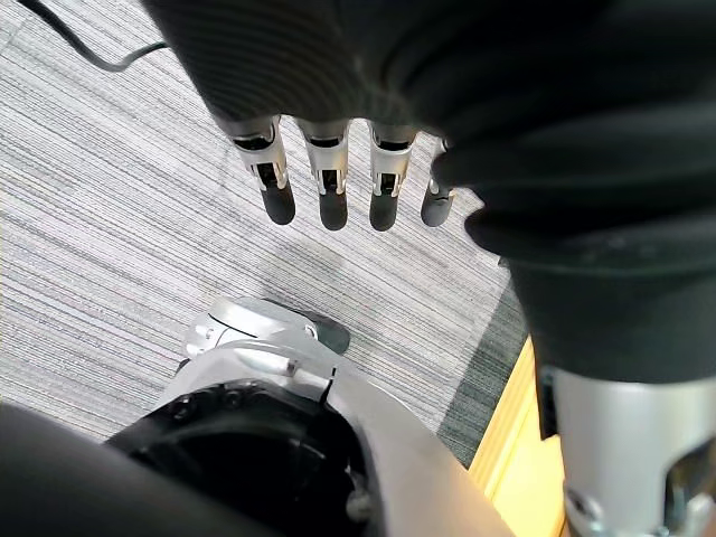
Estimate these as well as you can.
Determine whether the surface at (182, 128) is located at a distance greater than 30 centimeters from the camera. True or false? True.
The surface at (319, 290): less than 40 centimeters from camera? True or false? False.
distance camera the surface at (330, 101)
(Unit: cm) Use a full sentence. The surface at (330, 101) is at a depth of 8.5 centimeters.
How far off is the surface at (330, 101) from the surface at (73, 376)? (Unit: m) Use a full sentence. The segment joining the surface at (73, 376) and the surface at (330, 101) has a length of 0.607 meters.
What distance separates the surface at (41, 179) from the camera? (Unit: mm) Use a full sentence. Seen from the camera, the surface at (41, 179) lies at a depth of 479 millimeters.
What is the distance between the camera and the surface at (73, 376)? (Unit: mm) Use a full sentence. The camera sees the surface at (73, 376) at a depth of 485 millimeters.
